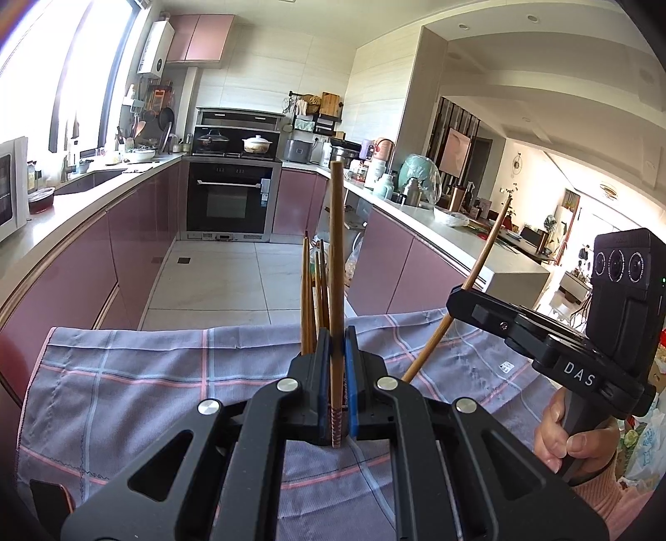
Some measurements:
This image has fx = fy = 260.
**In this picture, how far from the camera is the spot at pixel column 451, row 180?**
Roughly 11.9 ft.

**Tell me the distance from the viewpoint to the spot at pixel column 394, row 100.**
5.4 ft from the camera.

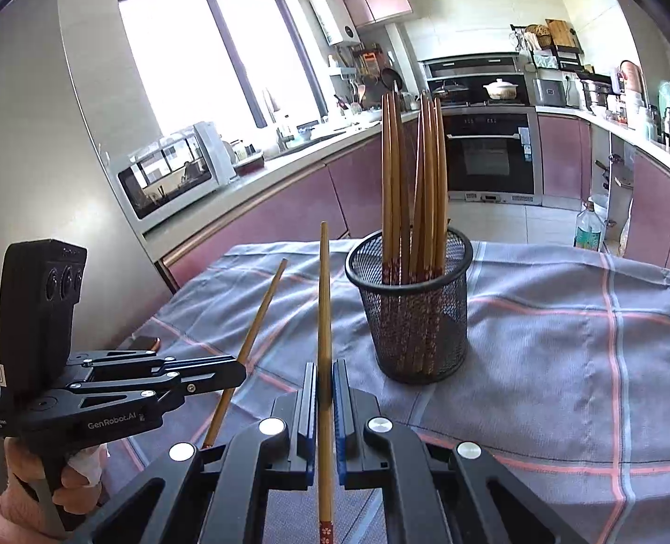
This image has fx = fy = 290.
**In this picture, how far from the camera is the spot at pixel column 162, row 198?**
Roughly 2.4 ft.

**Tell me the distance from the viewpoint to the spot at pixel column 285, row 341.**
0.9 ft from the camera.

